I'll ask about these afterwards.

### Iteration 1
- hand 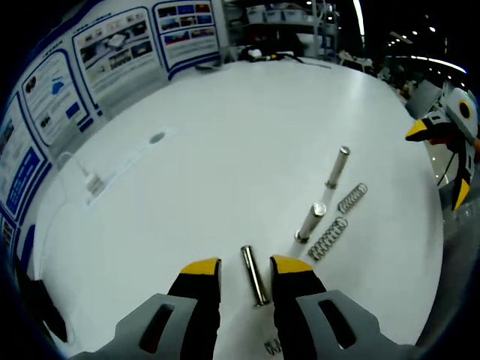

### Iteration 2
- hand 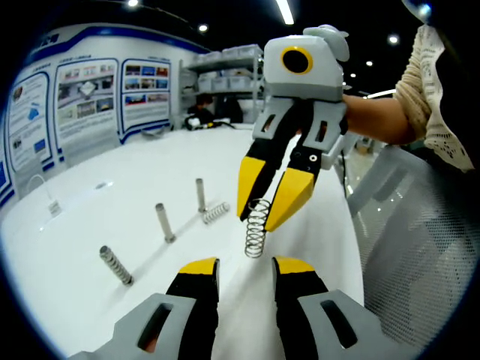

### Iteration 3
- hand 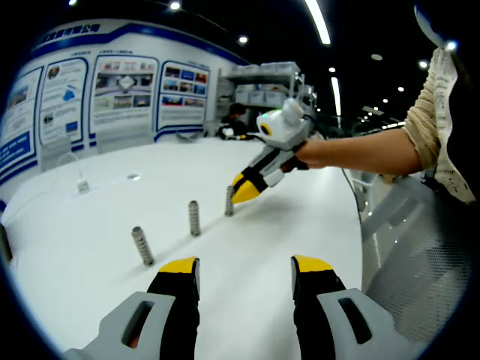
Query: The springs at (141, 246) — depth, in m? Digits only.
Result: 0.146
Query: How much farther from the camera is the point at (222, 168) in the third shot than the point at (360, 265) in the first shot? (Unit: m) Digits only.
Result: 0.435
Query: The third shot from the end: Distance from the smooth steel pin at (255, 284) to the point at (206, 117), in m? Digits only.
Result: 0.328
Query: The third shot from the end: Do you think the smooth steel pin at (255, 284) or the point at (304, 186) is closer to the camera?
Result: smooth steel pin at (255, 284)
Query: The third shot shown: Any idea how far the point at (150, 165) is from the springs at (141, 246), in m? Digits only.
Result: 0.469
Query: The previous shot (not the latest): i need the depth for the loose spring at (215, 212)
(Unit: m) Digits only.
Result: 0.248
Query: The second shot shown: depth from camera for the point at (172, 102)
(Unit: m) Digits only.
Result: 2.316
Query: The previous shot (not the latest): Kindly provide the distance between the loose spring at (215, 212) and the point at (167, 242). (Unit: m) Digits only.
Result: 0.090
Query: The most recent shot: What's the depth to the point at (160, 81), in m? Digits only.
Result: 1.694
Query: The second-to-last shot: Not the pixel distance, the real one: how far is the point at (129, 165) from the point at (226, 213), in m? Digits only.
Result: 0.450
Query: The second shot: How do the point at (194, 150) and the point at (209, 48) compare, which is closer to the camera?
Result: point at (194, 150)
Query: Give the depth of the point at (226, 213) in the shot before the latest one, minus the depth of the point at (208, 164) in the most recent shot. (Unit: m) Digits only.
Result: -0.344
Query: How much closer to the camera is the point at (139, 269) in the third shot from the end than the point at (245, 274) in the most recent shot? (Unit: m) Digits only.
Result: 0.037
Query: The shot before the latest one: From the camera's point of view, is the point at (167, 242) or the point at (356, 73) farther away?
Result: point at (356, 73)
